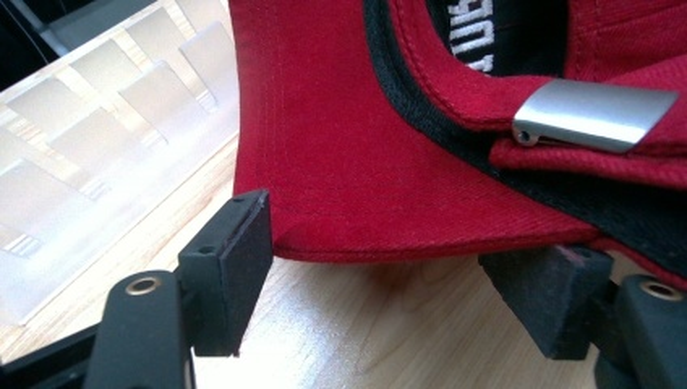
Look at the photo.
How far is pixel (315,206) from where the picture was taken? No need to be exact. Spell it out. Fourteen centimetres
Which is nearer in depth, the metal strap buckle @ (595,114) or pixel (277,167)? The metal strap buckle @ (595,114)
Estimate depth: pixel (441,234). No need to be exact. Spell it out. Nine centimetres
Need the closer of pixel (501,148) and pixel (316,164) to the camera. Pixel (501,148)
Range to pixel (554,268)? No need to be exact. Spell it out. Eight centimetres
